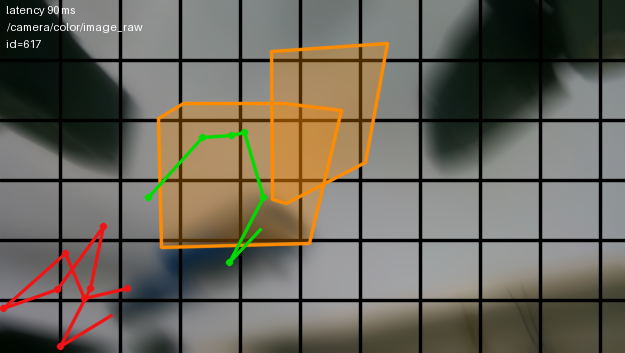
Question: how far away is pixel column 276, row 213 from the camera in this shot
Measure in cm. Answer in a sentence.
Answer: It's roughly 22.7 cm from the lens.

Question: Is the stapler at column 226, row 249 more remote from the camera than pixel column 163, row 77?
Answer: Yes

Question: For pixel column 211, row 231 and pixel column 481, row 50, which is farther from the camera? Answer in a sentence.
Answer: Pixel column 211, row 231 is the farther one.

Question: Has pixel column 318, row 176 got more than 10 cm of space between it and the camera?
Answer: Yes

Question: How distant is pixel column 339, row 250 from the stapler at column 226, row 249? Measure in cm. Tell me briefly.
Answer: Estimated: 9.7 cm.

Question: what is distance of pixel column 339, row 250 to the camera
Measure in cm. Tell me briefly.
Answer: 28.0 cm.

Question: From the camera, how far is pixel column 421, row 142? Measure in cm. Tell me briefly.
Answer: 18.6 cm or so.

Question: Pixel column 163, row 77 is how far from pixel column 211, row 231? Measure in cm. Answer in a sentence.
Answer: It comes to 12.7 cm.

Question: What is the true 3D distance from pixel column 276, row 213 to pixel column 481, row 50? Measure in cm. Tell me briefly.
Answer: Somewhere around 18.1 cm.

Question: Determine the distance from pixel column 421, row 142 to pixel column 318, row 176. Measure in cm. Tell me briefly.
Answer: roughly 6.8 cm

